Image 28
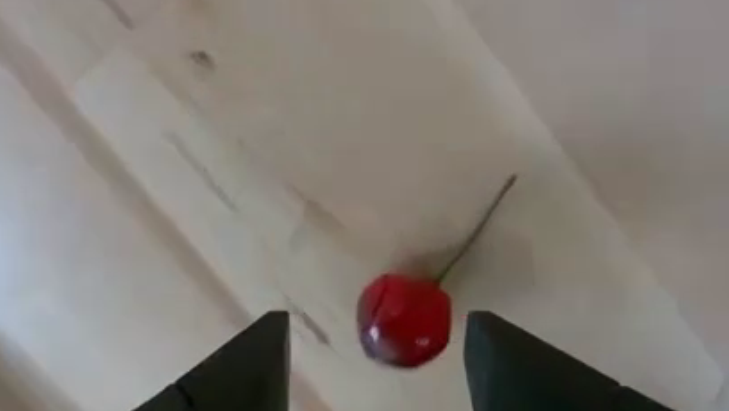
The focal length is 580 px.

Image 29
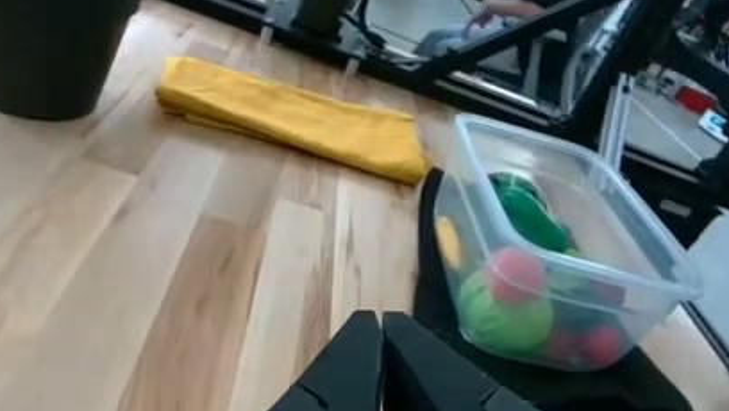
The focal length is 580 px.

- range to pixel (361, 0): 71.6 cm
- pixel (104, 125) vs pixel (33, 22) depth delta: 7.1 cm
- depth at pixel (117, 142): 38.7 cm
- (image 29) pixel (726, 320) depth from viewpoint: 269.1 cm
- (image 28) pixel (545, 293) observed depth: 14.7 cm
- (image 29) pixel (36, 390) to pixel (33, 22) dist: 21.6 cm
